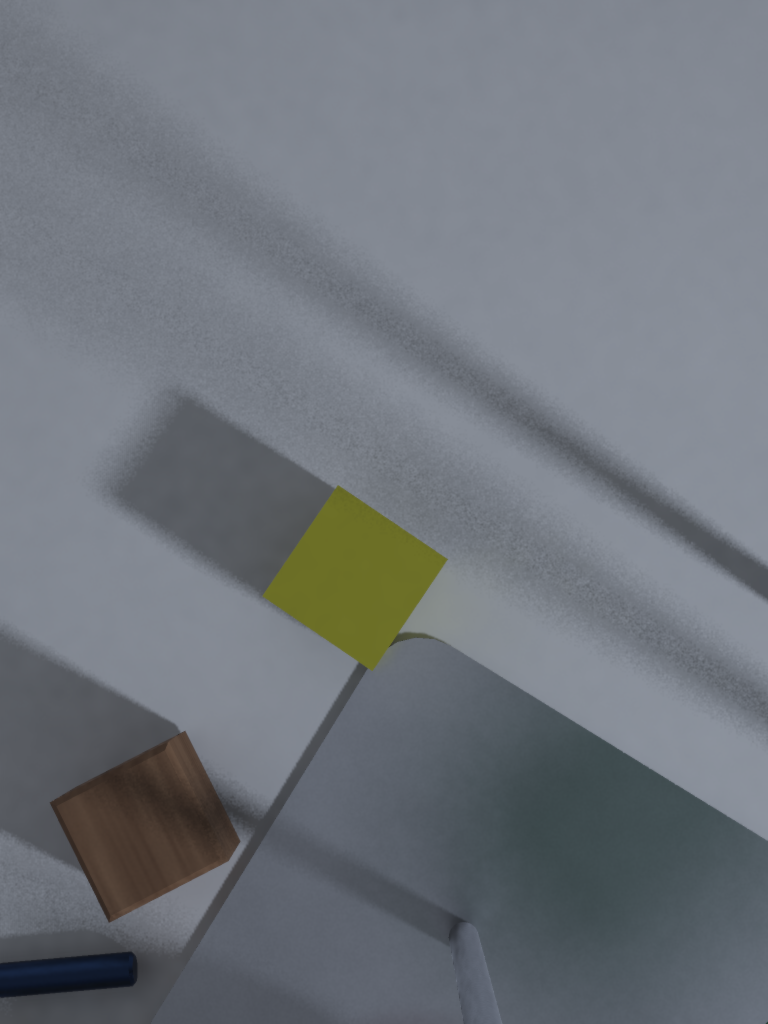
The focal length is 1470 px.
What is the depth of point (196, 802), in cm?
35.5
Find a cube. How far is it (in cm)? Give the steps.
Pixel: (146, 826)
Edges: (79, 860), (215, 792)
Size in pixels = sqrt((215 - 79)**2 + (860 - 792)**2) = 152 px
Real size ~ 3.9 cm
Distance from the camera = focal length * real size / size in pixels = 1470 * 3.9 / 152 = 37.7 cm
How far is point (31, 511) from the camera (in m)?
0.390
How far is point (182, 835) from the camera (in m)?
0.353
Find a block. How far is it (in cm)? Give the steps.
Pixel: (355, 577)
Edges: (317, 633), (392, 522)
Size in pixels = sqrt((392 - 317)**2 + (633 - 522)**2) = 134 px
Real size ~ 3.3 cm
Distance from the camera = focal length * real size / size in pixels = 1470 * 3.3 / 134 = 36.2 cm
